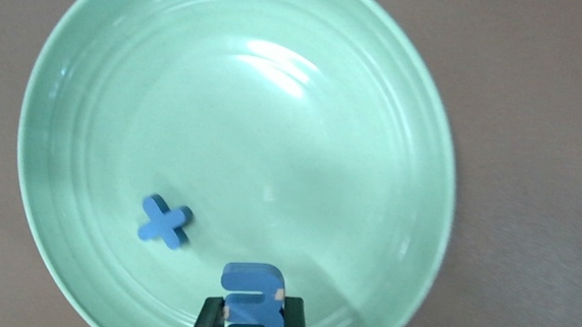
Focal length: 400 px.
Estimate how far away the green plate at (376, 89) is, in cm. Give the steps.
Actual span ~ 19.3 cm
Edge pixels: (17, 147), (452, 153)
Span in the image = sqrt((452 - 17)**2 + (153 - 147)**2) = 435 px
Depth = focal length * actual span / span in the image = 400 * 19.3 / 435 = 17.7 cm
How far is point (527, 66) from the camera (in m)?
0.16
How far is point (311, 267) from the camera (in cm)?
19.0
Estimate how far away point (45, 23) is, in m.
0.20
